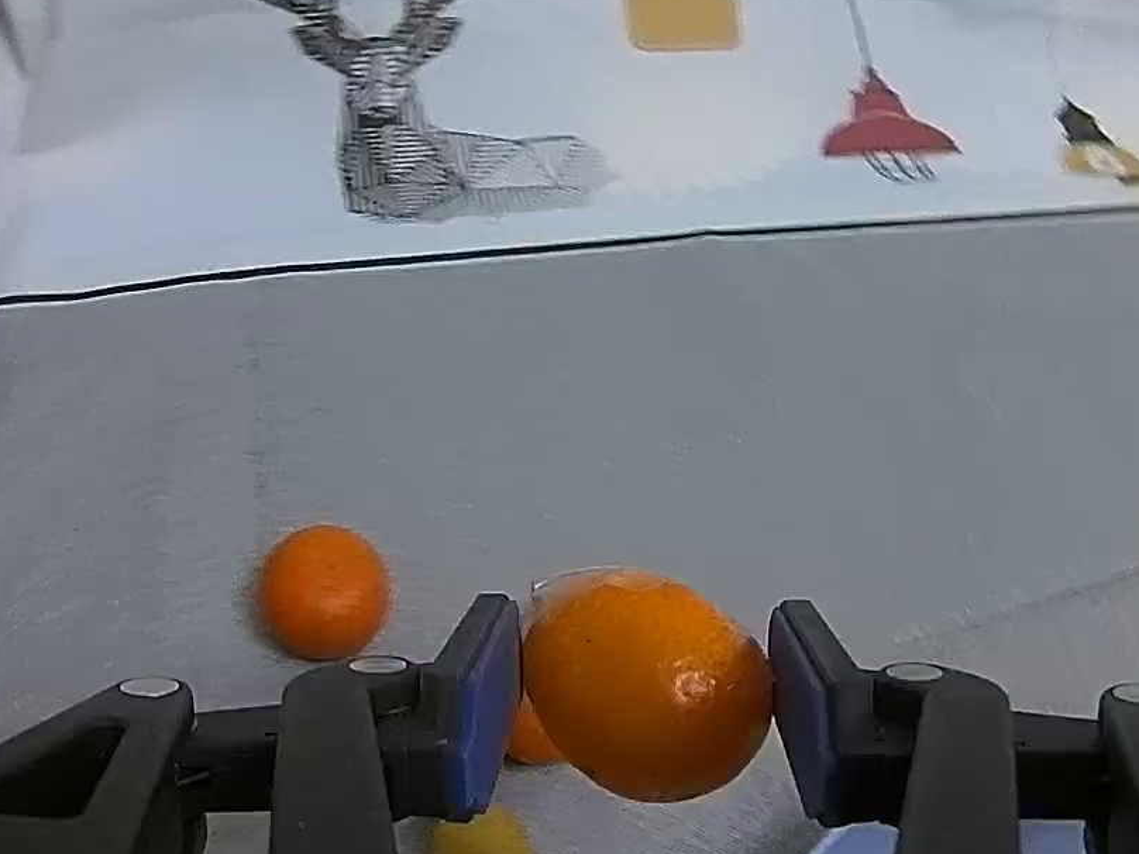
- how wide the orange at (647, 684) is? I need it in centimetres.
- Close to 3.5 centimeters.
